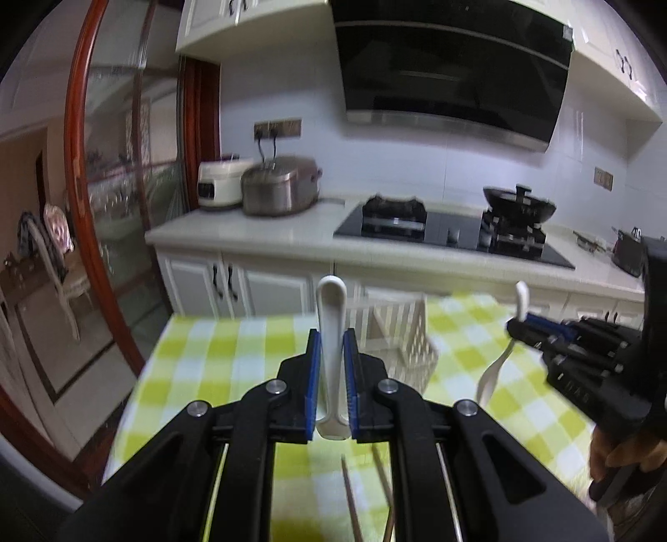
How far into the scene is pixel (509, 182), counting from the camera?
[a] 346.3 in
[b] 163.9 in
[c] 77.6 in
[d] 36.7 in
[d] 36.7 in
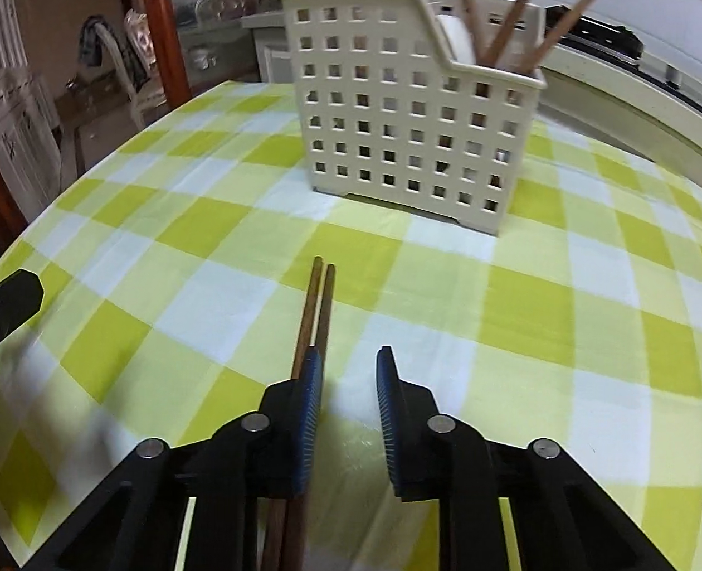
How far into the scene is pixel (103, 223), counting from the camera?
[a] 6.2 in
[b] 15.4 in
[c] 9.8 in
[c] 9.8 in
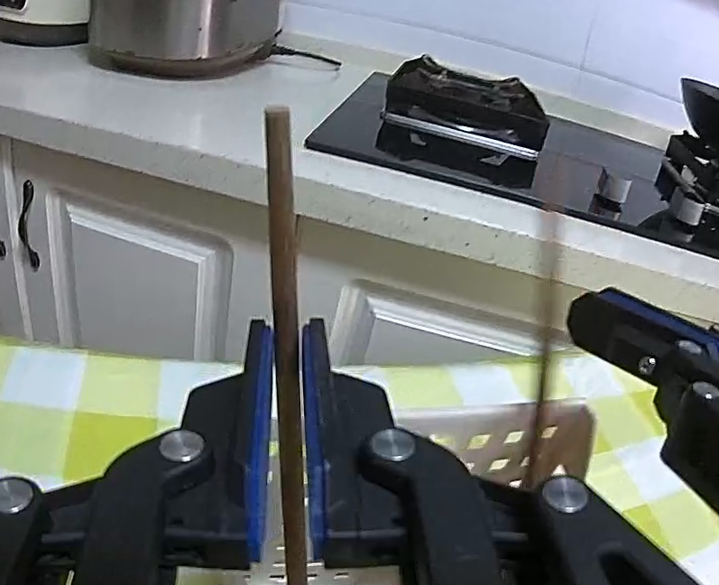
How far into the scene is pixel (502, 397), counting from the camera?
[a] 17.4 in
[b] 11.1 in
[a] 17.4 in
